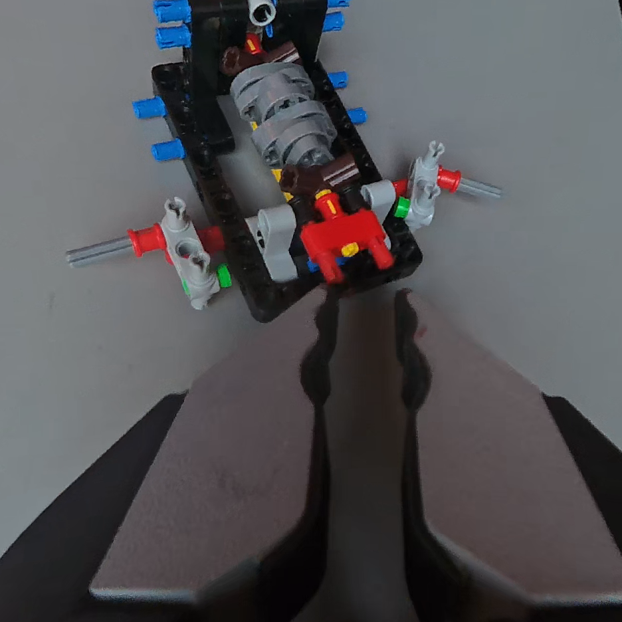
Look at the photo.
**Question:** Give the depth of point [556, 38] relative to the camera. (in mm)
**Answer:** Looks like 238 millimeters.

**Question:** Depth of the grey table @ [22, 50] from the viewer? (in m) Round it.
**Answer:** The camera is 0.18 meters from the grey table @ [22, 50].

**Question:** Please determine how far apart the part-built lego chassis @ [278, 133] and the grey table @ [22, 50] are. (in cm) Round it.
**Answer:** Roughly 8 centimeters.

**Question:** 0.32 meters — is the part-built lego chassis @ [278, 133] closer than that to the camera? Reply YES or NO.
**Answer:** YES

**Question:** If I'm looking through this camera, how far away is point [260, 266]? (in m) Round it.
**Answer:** Somewhere near 0.15 meters.

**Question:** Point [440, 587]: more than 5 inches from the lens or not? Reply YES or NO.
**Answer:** NO

